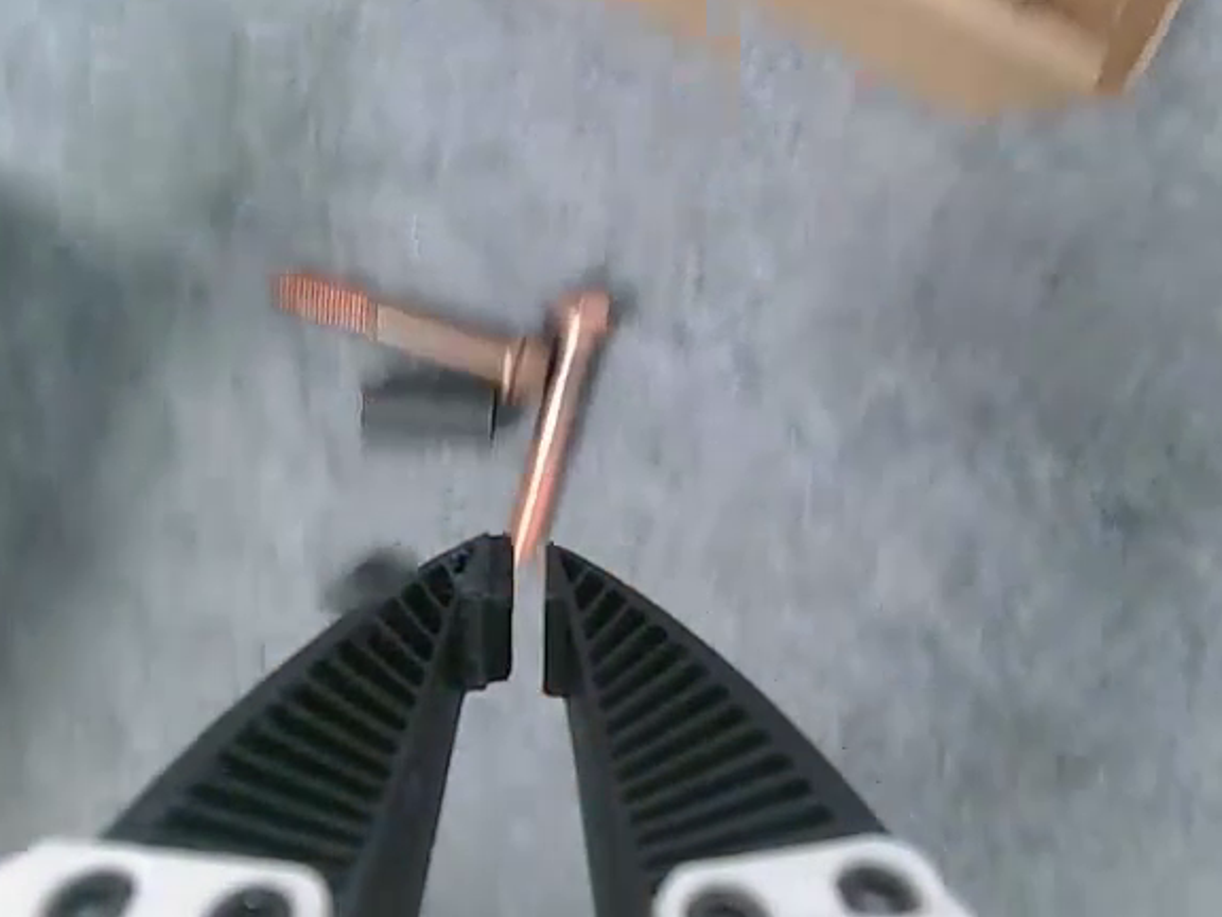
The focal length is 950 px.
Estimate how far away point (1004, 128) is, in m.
0.260
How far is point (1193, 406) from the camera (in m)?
0.271
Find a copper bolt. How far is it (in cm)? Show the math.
Location: (582, 315)
Endpoints: (530, 557), (589, 292)
Size in the image = sqrt((589 - 530)^2 + (557 - 292)^2) = 271 px
True size ≈ 7.3 cm
Depth = focal length * true size / size in the image = 950 * 7.3 / 271 = 25.6 cm
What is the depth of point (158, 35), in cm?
24.6
